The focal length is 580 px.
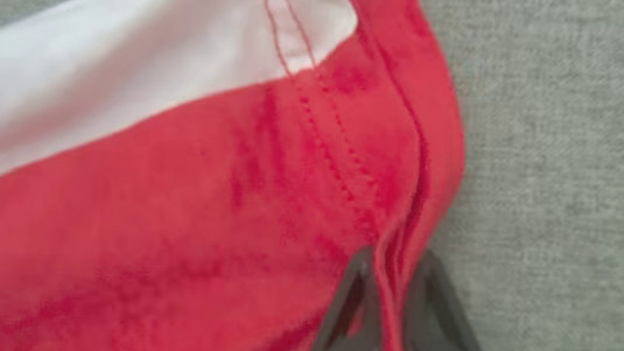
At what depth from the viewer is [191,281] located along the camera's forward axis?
10.6 cm

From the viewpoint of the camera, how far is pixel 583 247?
93 mm

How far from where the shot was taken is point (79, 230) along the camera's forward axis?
115 millimetres

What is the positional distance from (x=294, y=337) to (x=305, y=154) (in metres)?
0.035

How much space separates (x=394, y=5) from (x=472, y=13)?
0.016 m

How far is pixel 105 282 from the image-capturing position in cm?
10.9

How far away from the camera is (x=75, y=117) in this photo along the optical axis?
0.125 meters

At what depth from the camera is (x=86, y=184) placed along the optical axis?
0.394ft

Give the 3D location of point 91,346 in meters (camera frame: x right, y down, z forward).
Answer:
(-0.039, 0.031, 0.105)

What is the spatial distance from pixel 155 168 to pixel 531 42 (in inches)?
3.09

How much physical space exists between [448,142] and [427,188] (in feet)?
0.033

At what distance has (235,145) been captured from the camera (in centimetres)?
11.7

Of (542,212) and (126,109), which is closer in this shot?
(542,212)

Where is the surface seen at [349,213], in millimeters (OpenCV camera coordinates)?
(7, 7, 104)

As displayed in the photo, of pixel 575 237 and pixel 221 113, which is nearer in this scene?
pixel 575 237

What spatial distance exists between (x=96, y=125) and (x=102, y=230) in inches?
0.98

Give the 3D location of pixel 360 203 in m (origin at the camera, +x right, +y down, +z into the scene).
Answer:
(0.009, 0.005, 0.104)

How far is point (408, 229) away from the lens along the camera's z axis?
0.097 m

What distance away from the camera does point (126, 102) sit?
0.125 meters

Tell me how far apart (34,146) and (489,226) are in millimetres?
94

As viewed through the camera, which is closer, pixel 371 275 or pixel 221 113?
pixel 371 275
